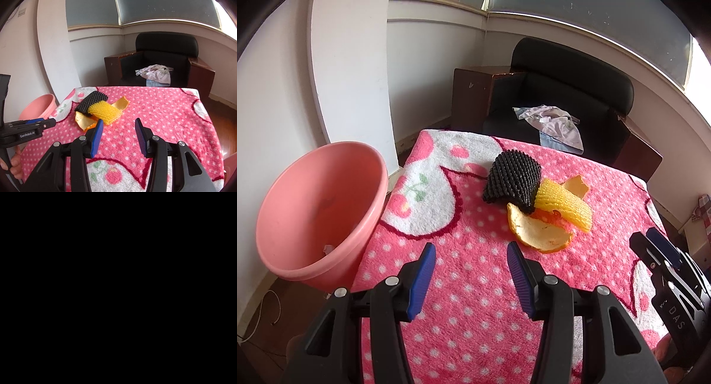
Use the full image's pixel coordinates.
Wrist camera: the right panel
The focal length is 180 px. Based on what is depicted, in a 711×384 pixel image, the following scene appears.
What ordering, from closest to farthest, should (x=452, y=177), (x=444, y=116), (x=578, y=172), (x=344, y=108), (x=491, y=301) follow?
1. (x=491, y=301)
2. (x=452, y=177)
3. (x=578, y=172)
4. (x=344, y=108)
5. (x=444, y=116)

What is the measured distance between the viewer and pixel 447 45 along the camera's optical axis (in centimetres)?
85.6

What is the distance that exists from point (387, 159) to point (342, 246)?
718mm

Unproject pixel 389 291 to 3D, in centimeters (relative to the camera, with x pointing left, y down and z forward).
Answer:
(3.7, 4.1, 6.8)

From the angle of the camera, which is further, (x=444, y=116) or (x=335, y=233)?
(x=444, y=116)

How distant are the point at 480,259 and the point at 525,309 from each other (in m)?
0.104

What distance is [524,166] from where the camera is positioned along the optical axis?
0.233 m

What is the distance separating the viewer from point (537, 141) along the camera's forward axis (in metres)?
0.643

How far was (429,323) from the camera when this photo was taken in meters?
0.128

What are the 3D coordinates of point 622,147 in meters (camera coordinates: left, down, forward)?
(-0.539, -0.192, 0.475)

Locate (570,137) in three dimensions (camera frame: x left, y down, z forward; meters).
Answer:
(-0.408, -0.268, 0.658)

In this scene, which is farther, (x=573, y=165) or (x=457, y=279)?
(x=573, y=165)

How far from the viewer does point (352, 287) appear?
0.129m

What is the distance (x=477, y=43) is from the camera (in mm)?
1031

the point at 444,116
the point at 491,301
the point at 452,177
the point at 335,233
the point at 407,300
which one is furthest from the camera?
the point at 444,116

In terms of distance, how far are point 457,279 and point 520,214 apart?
9.8 cm

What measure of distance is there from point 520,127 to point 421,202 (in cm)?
61.0

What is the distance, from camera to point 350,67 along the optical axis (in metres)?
0.361

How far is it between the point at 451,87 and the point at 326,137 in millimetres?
993

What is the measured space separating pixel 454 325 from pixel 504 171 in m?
0.182

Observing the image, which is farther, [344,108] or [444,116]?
[444,116]

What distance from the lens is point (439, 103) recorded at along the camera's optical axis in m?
1.152

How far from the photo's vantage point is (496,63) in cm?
116.3
